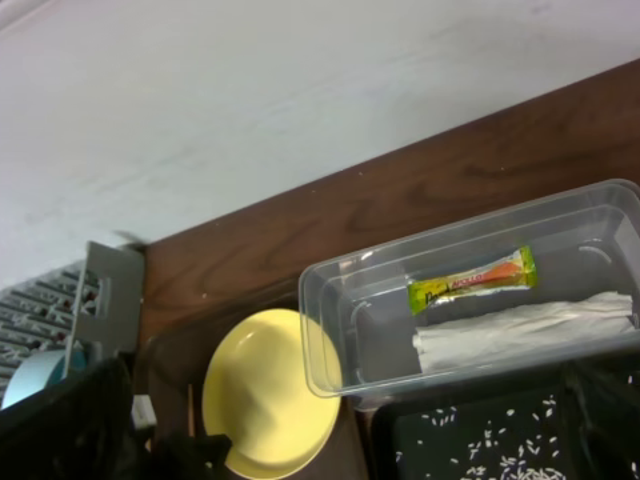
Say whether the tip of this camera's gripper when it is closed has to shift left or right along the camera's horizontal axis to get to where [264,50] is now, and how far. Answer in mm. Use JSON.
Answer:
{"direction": "left", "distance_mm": 61}

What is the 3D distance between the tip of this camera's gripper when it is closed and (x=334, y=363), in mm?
360

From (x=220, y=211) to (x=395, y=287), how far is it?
312 millimetres

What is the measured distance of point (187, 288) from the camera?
65.0 cm

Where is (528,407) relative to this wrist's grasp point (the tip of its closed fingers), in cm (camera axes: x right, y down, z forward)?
(19.3, 12.3, 30.2)

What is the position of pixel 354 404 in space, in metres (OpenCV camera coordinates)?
(0.038, 0.180, 0.471)

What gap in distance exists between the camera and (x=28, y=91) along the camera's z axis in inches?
18.40

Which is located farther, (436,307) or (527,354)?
(436,307)

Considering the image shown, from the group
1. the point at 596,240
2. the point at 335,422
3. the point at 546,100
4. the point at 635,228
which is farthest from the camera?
the point at 546,100

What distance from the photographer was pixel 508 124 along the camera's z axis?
1.763 feet

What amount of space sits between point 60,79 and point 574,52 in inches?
22.40

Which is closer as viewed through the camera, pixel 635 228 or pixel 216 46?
pixel 635 228

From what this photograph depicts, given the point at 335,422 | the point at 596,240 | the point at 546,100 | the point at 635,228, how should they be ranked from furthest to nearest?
the point at 546,100 → the point at 335,422 → the point at 596,240 → the point at 635,228

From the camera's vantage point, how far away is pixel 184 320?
62.6 centimetres

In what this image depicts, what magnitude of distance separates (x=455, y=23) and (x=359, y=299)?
318 millimetres

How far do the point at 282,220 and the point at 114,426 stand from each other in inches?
21.26

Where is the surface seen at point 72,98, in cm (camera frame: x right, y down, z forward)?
(-26.8, -15.4, 47.7)

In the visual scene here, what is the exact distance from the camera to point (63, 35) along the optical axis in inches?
16.51

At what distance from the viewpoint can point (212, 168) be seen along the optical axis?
1.936 feet

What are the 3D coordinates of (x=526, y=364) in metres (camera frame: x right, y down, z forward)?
(0.188, 0.113, 0.384)

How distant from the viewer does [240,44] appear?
1.442 feet

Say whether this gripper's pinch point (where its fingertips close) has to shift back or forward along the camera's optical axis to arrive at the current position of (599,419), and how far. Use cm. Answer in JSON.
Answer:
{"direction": "back", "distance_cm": 2.0}

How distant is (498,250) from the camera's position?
44.7cm

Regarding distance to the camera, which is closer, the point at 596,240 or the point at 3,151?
the point at 596,240

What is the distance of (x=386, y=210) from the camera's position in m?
0.562

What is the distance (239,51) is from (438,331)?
35.1cm

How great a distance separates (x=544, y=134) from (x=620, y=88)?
10.1cm
